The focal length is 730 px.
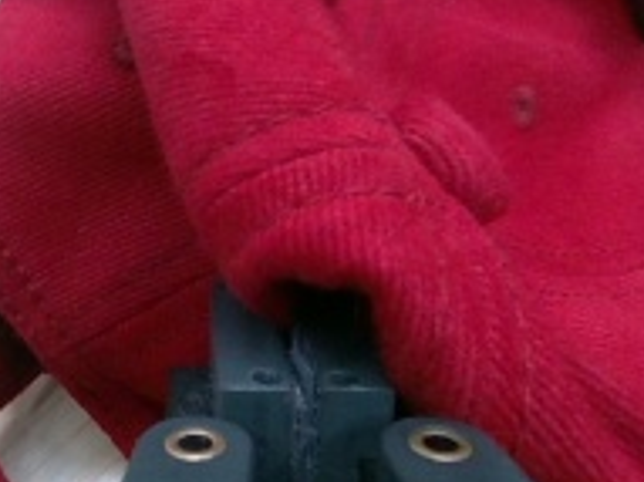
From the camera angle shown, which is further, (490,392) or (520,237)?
(520,237)

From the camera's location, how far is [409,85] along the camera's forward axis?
14.3 cm

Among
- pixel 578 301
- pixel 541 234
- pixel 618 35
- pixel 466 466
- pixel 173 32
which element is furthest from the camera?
pixel 618 35

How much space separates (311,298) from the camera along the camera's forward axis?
9.4 centimetres

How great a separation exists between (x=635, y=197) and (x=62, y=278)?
4.41 inches

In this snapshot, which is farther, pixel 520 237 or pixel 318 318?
pixel 520 237

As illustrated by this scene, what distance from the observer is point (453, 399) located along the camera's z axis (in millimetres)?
84

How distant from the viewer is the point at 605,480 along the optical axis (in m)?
0.090

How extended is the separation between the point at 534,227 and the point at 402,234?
7.4 centimetres

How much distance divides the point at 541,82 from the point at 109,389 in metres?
0.108

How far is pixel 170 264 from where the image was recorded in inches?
4.32

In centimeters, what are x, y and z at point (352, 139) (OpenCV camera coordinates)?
(0.3, -1.2, 9.0)

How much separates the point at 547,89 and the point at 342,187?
0.091m

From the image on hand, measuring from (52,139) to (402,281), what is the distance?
5.4 centimetres

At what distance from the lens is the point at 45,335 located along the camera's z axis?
0.110 metres

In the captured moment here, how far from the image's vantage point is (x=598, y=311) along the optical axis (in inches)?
5.06

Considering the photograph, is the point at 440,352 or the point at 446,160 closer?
the point at 440,352

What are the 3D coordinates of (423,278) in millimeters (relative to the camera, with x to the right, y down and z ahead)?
(11, 4, 84)

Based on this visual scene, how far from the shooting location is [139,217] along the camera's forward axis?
11.0 centimetres

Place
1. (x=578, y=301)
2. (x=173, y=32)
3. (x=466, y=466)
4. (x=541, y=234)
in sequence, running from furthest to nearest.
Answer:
(x=541, y=234) → (x=578, y=301) → (x=173, y=32) → (x=466, y=466)

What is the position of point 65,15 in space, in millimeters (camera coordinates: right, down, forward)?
(-39, -34, 108)

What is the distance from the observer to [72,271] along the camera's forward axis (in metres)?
0.109
